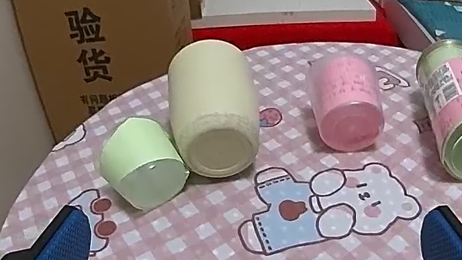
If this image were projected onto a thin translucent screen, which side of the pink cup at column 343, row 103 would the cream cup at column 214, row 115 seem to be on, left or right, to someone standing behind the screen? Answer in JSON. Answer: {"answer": "right"}
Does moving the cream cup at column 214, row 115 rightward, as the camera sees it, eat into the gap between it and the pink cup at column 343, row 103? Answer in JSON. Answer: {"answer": "yes"}
